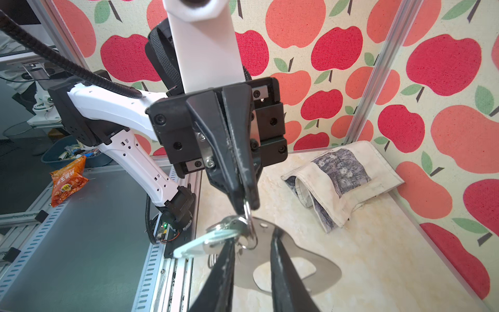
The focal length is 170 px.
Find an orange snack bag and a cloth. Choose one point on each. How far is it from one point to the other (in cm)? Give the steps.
Orange snack bag: pixel (68, 180), depth ≈ 63.1 cm
Cloth: pixel (350, 173), depth ≈ 62.5 cm
Difference across the image ≈ 101.9 cm
Depth difference = 63.1 − 62.5 = 0.6 cm
Total distance = √(difference across the image² + depth difference²) = √(101.9² + 0.6²) = 101.9 cm
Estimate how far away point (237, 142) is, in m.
0.084
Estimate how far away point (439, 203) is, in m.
0.523
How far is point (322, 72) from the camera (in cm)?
64.9
